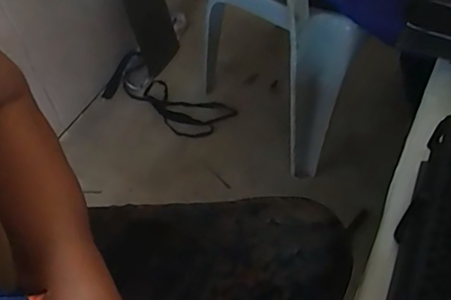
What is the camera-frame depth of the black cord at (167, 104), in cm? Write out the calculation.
Edge pixels: (114, 71), (214, 130)
Actual size across the view ≈ 31.3 cm
Apparent size = √((214 - 114)² + (130 - 71)²) = 116 px
Focal length ≈ 470 px
Depth = focal length · actual size / apparent size = 470 · 31.3 / 116 = 126.8 cm
